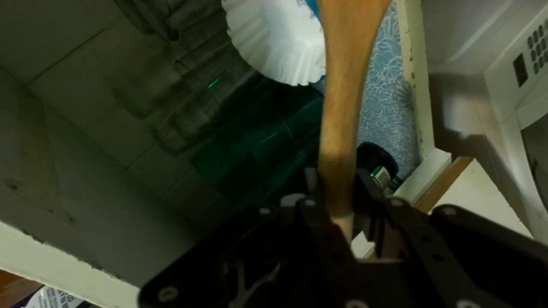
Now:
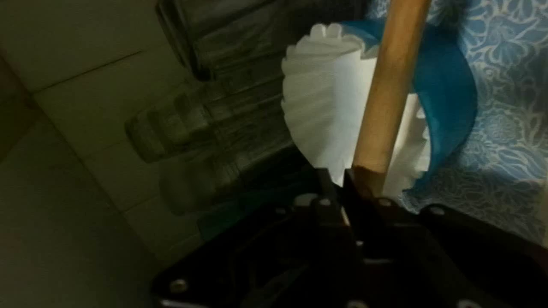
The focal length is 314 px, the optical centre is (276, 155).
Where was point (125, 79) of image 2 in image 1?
[99, 56]
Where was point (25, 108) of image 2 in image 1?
[30, 97]
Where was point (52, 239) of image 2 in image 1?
[100, 182]
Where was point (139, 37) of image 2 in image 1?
[100, 17]
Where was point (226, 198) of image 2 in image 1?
[207, 134]
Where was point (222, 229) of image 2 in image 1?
[211, 159]
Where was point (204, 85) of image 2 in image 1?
[167, 46]
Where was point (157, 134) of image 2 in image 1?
[141, 95]
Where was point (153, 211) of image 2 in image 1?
[151, 162]
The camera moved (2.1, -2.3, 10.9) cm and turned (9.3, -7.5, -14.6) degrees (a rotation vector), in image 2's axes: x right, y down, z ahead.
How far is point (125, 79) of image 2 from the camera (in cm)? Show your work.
Match in image 1: (99, 56)
Lens distortion: small
With the camera's turn undone = (99, 56) rotated by (-9.3, 7.5, 14.6) degrees = (177, 81)
Disparity in x = 177 - 125 = 52 px
Pixels from centre = 177 - 276 = -99 px
Depth = (focal length · move right - pixels from centre · move ahead) / disparity = (314 · 2.1 - (-99) · 10.9) / 52 = (659.4 - (-1079.1)) / 52 = 1738.5 / 52 = 33.4 cm
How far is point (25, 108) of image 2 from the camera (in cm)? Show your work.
Match in image 1: (30, 97)
Lens distortion: small
With the camera's turn undone = (30, 97) rotated by (-9.3, 7.5, 14.6) degrees = (109, 102)
Disparity in x = 109 - 25 = 84 px
Pixels from centre = 109 - 276 = -167 px
Depth = (focal length · move right - pixels from centre · move ahead) / disparity = (314 · 2.1 - (-167) · 10.9) / 84 = (659.4 - (-1820.3)) / 84 = 2479.7 / 84 = 29.5 cm
